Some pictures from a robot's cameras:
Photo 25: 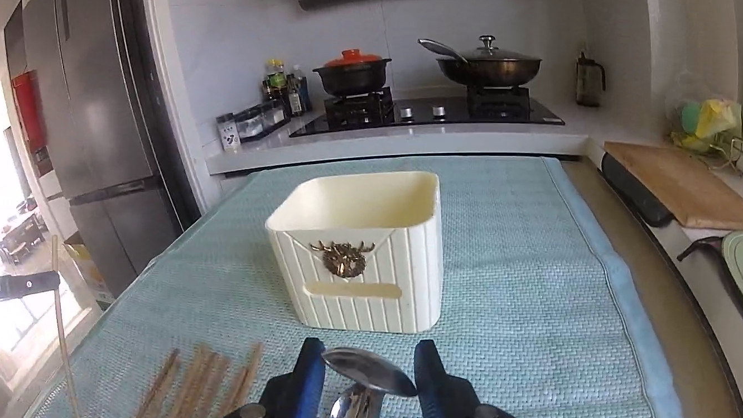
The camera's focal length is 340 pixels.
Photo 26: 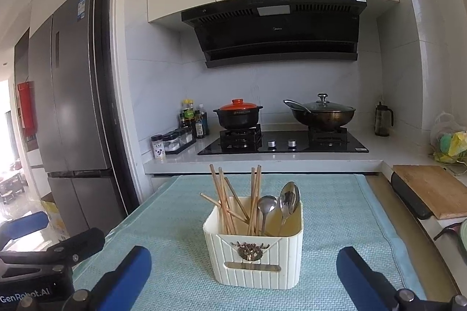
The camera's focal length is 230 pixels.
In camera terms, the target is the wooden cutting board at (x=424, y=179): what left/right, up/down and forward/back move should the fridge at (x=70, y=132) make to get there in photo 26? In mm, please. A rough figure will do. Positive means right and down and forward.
(+1477, +259, -447)
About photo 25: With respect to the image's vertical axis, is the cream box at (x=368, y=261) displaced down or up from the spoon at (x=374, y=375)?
up
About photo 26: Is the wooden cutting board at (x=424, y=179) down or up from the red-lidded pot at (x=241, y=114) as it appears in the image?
down
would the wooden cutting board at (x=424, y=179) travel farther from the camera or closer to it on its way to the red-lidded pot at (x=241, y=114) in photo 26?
farther
